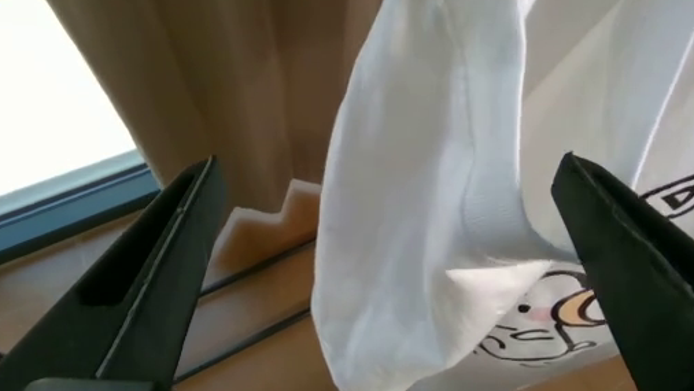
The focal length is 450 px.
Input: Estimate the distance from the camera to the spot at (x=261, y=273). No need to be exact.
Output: 1176mm
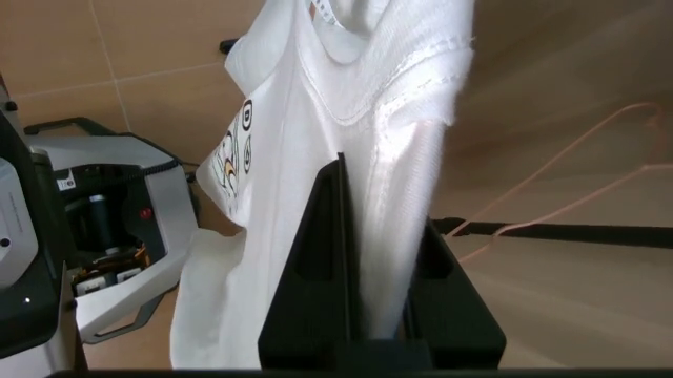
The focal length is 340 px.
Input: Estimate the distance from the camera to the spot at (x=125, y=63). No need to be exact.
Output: 1112mm
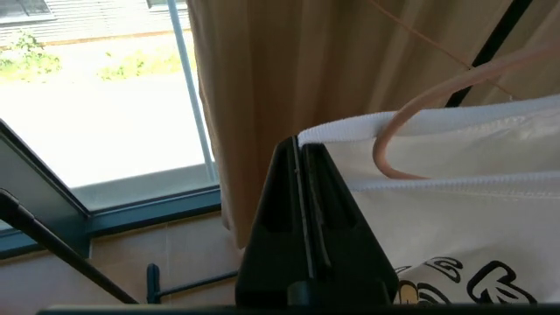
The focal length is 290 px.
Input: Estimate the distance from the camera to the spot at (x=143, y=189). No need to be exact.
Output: 1304mm
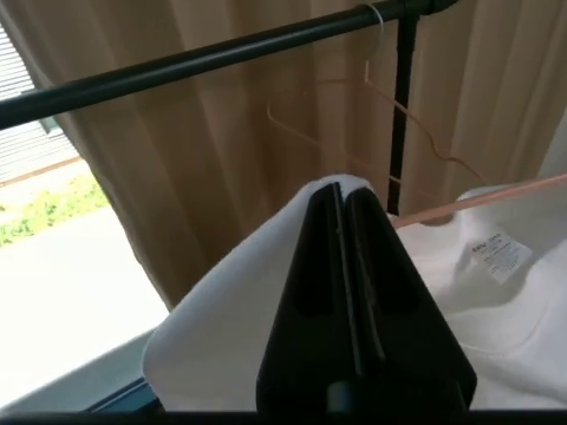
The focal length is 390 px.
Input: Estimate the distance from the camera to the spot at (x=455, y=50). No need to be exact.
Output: 628mm
